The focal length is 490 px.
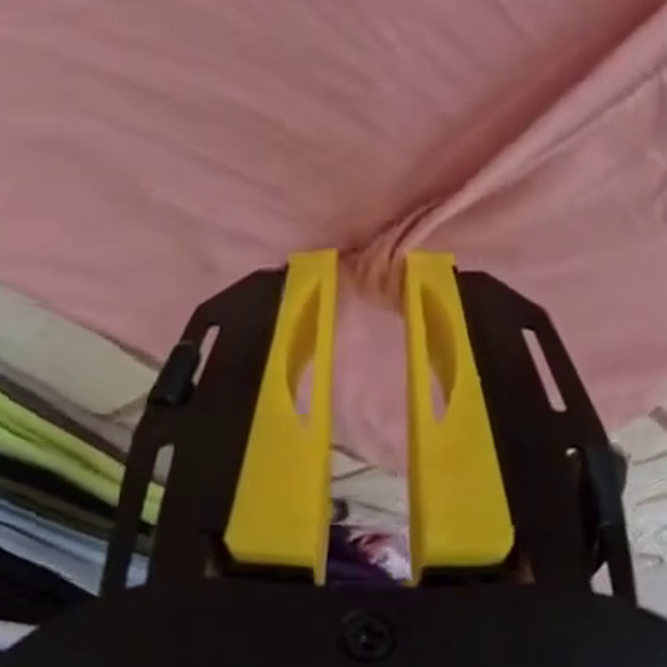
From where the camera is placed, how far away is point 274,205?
23.1 centimetres

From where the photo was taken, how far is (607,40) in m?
0.156

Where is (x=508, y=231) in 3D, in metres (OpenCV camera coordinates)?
(0.090, -0.051, 0.238)

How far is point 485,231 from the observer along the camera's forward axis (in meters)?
0.237

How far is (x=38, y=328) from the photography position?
1.061 ft

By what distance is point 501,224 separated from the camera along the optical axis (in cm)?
23.3

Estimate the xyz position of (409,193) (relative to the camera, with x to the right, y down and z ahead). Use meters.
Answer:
(0.036, -0.065, 0.220)

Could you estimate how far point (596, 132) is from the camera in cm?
18.7

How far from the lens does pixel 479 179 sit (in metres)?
0.207

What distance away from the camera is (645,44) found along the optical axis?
15.1cm

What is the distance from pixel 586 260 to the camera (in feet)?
0.832
